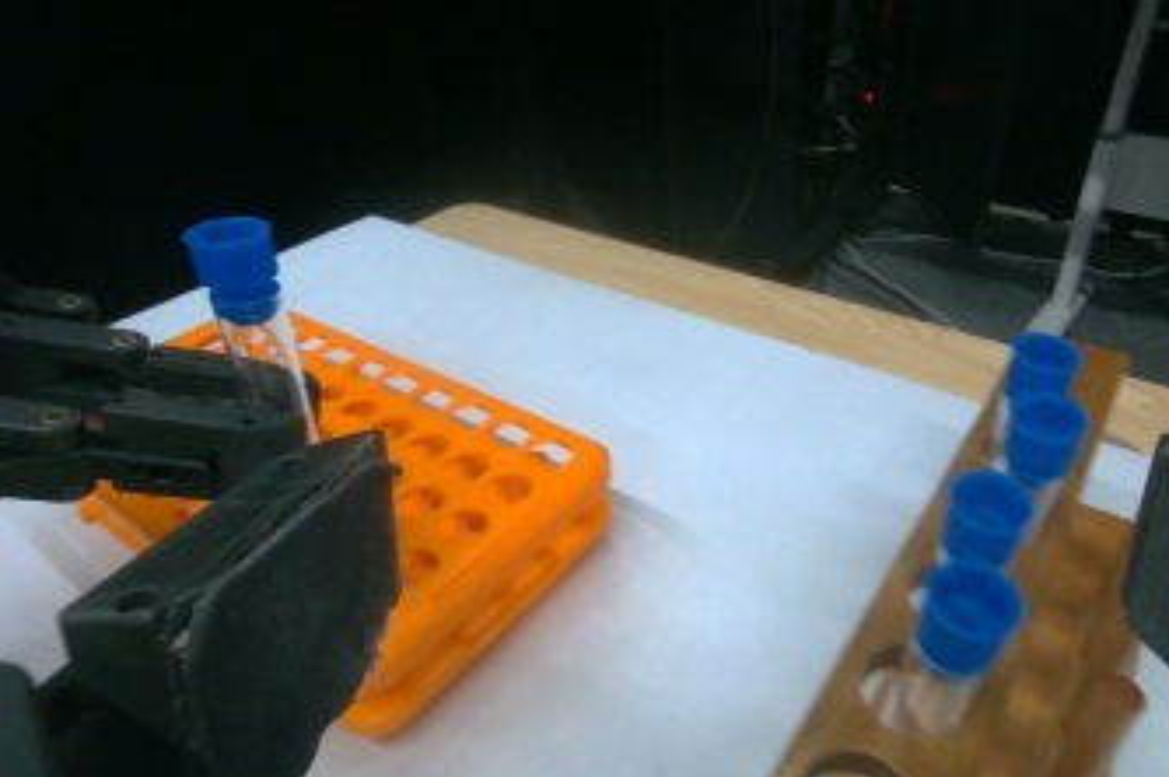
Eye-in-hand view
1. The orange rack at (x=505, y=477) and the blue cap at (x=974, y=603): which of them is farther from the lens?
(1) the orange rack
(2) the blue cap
1
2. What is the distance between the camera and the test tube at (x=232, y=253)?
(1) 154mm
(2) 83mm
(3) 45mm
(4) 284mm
1
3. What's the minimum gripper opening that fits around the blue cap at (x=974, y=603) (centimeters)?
1.5cm
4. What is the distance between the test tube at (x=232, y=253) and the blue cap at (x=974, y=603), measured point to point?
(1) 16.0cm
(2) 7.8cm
1
